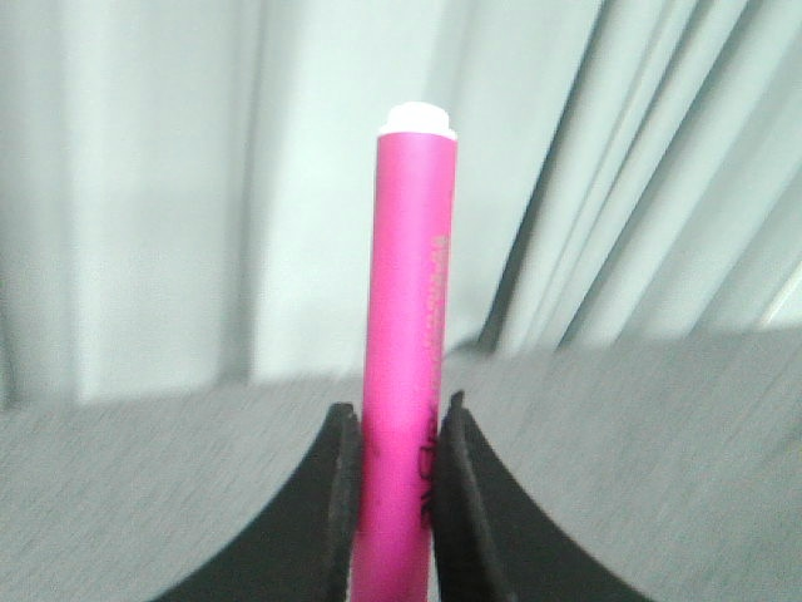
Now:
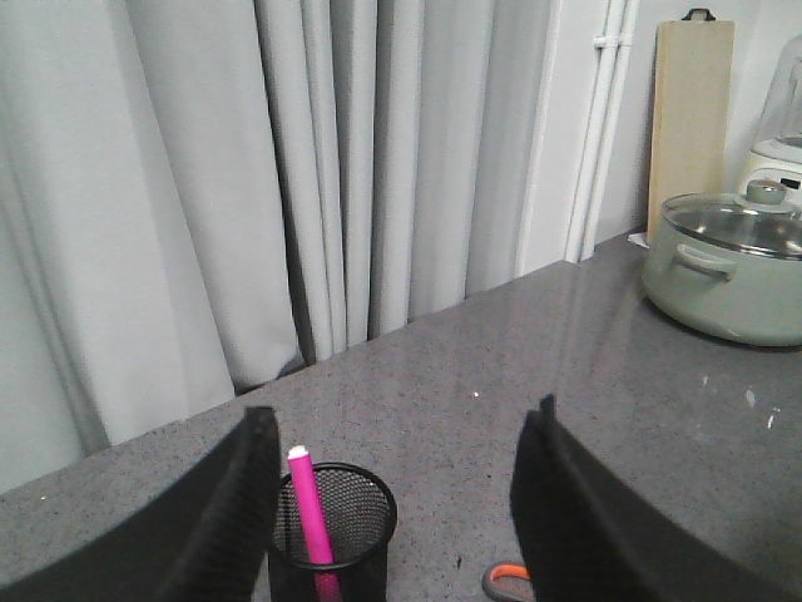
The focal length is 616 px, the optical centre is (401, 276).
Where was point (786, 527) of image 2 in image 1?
out of view
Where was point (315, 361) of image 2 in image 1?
[494, 355]
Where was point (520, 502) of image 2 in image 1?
on the gripper
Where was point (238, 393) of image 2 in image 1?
hidden
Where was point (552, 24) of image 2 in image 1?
out of view
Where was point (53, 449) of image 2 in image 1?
[186, 367]
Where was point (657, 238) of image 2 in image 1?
out of view
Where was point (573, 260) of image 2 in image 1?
out of view
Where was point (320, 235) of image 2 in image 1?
[575, 208]
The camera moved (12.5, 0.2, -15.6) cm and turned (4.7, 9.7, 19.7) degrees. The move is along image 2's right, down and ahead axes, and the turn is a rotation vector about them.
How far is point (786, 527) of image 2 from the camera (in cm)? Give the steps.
Match in image 1: out of view, so can't triangulate
Depth ≈ 53.7 cm
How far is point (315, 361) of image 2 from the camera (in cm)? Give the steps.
Match in image 1: (494, 355)
Lens distortion: small
Without the rotation = (494, 355) rotated by (-4.7, -9.7, -19.7) degrees = (421, 386)
Parallax in x = 421 - 315 = 106 px
Pixels from centre = 421 - 401 = 20 px
Depth = (focal length · move right - pixels from centre · move ahead) / parallax = (616 · 12.5 - 20 · (-15.6)) / 106 = (7700 - (-312)) / 106 = 8012 / 106 = 75.6 cm
